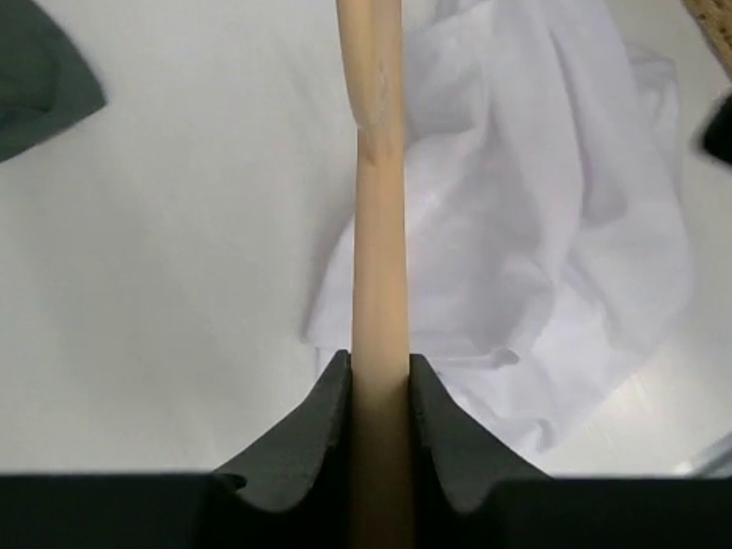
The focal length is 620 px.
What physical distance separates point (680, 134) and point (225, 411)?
1.309 feet

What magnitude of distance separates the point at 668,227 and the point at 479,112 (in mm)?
149

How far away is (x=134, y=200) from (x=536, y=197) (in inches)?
10.47

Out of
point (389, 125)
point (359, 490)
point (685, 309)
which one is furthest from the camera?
point (685, 309)

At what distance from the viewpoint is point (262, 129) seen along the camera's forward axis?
1.431 feet

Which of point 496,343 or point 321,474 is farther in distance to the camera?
point 496,343

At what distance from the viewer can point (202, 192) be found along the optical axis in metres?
0.42

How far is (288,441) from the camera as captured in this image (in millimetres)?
92

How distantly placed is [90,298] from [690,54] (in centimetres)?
48.7

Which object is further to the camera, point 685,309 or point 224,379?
point 685,309

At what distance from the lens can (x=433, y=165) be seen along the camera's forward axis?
1.327 ft

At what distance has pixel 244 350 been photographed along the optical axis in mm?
410

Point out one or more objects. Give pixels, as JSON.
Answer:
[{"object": "tan hanger", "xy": [378, 222]}]

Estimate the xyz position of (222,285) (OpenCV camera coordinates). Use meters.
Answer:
(-0.096, 0.008, 0.416)

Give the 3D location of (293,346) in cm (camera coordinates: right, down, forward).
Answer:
(-4.8, 4.9, 41.4)

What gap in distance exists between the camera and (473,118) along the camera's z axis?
0.40 metres

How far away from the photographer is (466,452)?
86 mm

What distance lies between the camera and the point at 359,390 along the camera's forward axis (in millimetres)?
125
